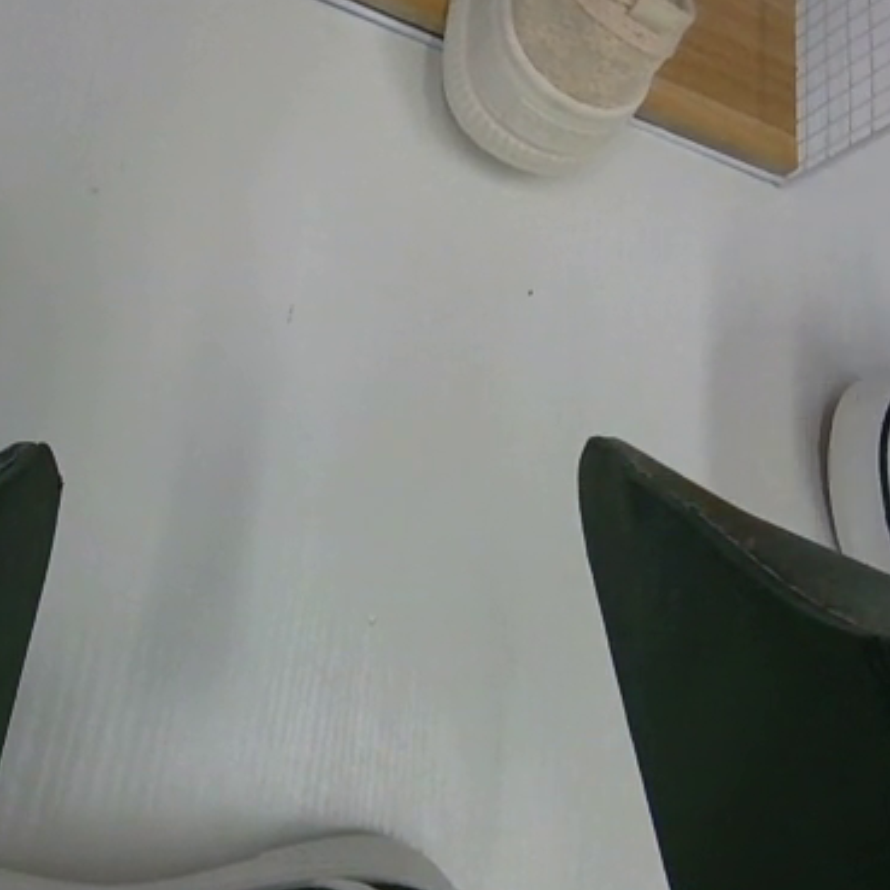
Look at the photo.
Putting the black-and-white sneaker at (336, 879) and the white sole at (524, 124) in a lunchbox without changing their sideways order in the image, on which side does the white sole at (524, 124) end up: right or left?
(A) left
(B) right
(B)
For someone standing across from the camera and looking straight back at it, is the black-and-white sneaker at (336, 879) to the left or right of the white sole at (524, 124)?
(A) left
(B) right
(B)
